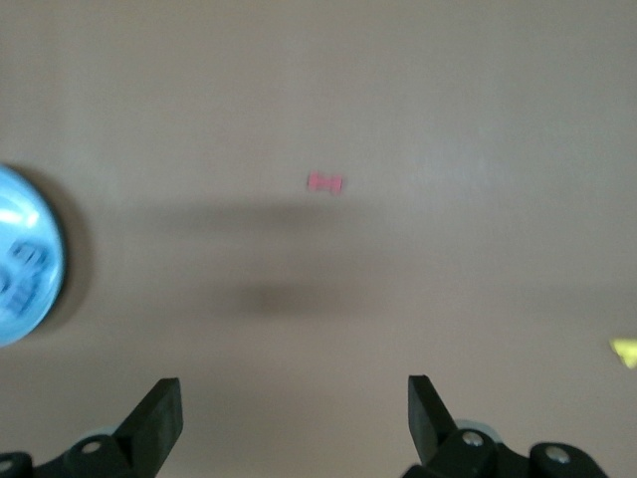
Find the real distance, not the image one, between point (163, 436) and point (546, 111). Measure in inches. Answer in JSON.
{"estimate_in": 15.2}
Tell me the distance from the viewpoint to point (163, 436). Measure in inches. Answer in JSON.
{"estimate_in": 5.1}
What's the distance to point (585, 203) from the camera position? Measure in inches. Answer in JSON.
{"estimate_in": 13.8}
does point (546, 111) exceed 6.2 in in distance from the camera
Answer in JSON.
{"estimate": true}
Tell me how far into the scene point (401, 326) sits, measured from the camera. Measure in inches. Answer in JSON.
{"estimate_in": 14.8}
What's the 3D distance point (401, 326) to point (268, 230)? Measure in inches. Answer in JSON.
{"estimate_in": 6.3}
